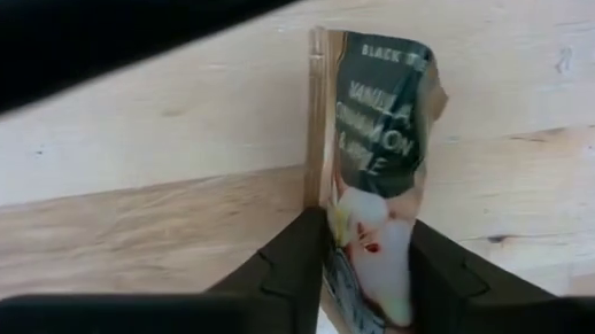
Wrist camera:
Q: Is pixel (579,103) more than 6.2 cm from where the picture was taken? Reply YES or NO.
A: YES
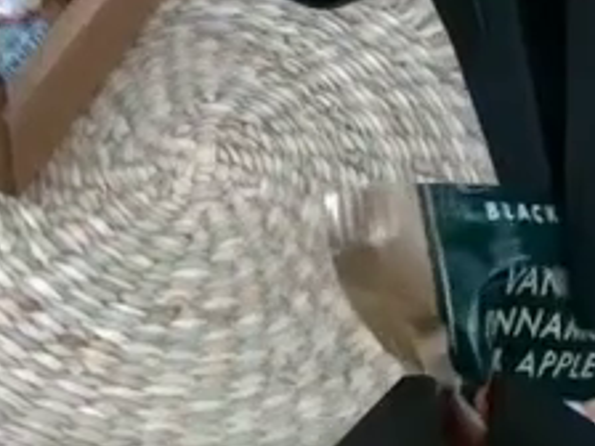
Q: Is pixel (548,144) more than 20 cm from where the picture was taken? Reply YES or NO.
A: NO
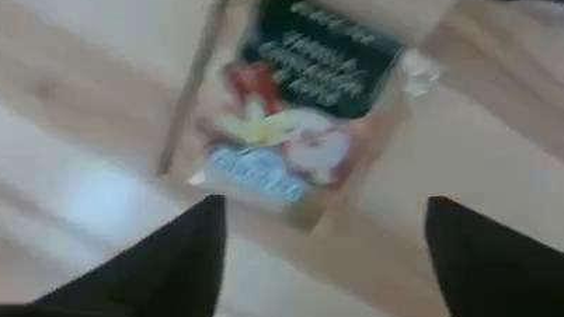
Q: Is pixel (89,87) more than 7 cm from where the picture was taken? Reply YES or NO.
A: YES
